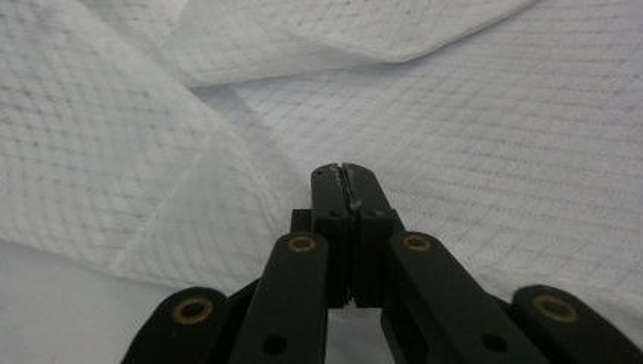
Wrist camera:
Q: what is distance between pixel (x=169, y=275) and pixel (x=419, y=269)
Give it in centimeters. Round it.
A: They're about 10cm apart.
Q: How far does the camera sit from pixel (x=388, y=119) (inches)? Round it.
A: Close to 6in.
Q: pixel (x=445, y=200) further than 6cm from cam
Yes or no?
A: Yes.
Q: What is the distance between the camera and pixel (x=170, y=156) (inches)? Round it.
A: Estimated at 6in.
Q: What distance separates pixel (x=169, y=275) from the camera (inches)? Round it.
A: It's roughly 5in from the lens.
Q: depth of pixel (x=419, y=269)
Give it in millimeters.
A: I'd say 65mm.
